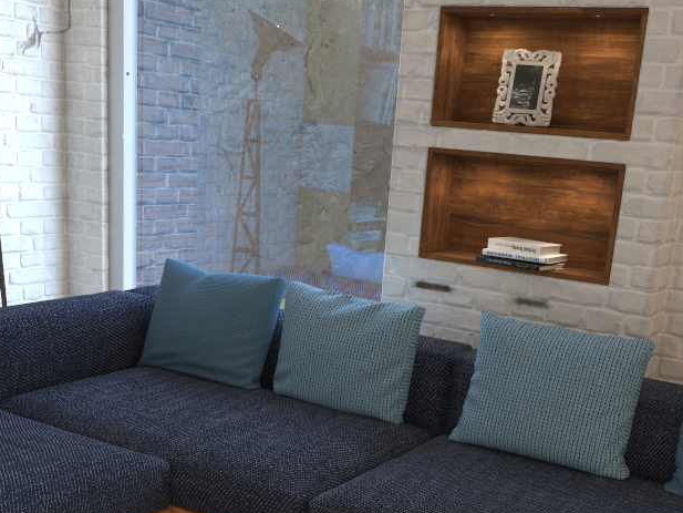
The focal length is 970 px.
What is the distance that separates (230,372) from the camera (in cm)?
332

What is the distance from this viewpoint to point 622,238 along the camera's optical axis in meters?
3.01

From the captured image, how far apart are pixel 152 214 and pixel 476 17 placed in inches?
70.3

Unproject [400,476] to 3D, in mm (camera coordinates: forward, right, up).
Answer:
(2524, 156, -586)

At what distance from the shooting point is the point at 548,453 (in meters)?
2.67

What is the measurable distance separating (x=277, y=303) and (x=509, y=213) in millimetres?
863

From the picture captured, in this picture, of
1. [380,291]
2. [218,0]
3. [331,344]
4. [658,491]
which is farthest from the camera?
[218,0]

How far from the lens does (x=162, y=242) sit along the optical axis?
14.5 feet

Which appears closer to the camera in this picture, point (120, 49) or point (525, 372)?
point (525, 372)

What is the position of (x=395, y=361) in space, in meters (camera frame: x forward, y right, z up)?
(3.04, 0.17, -0.33)

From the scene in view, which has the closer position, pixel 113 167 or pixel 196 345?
pixel 196 345

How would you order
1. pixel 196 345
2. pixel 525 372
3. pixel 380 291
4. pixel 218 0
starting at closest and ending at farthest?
pixel 525 372, pixel 196 345, pixel 380 291, pixel 218 0

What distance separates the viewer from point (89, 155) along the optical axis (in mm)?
4482

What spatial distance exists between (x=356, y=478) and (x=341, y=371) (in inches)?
23.1

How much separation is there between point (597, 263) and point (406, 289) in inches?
26.1

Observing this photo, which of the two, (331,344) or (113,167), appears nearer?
(331,344)

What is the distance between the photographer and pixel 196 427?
2.85 m

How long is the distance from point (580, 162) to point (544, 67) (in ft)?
1.19

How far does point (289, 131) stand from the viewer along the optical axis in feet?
13.1

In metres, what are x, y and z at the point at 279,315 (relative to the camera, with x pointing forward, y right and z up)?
(3.49, -0.22, -0.21)

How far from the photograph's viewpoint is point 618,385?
104 inches

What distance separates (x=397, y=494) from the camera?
2.41 meters

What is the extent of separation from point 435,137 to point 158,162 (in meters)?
1.53
